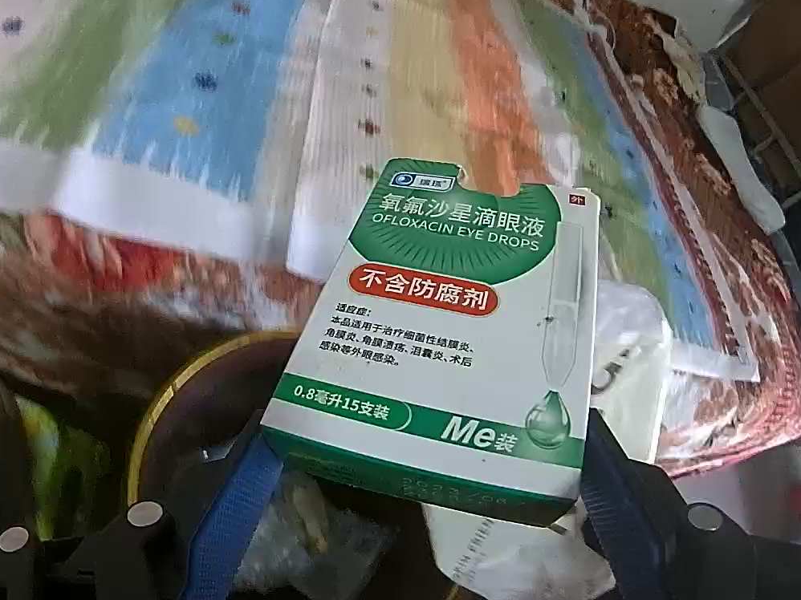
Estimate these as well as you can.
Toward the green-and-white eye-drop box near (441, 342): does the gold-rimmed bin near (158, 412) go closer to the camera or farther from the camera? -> closer
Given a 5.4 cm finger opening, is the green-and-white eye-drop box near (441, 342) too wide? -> Yep.
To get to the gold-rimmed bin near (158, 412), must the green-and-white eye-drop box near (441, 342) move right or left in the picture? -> left
